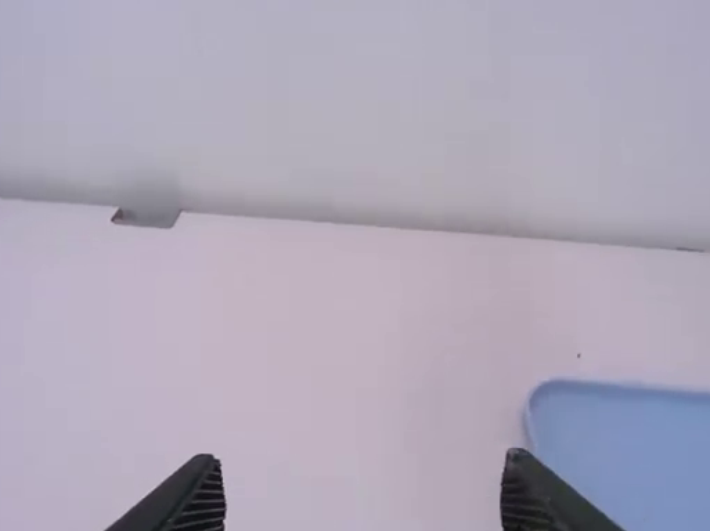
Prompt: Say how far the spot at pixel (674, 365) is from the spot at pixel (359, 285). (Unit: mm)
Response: 269mm

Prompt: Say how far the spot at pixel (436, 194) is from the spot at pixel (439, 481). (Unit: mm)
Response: 311mm

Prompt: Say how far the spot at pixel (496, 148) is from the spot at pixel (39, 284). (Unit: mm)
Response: 438mm

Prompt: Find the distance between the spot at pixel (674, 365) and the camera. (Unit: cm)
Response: 43cm

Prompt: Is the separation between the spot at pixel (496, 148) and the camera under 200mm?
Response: Nope

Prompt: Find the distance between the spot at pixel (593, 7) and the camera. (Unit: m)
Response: 0.45m

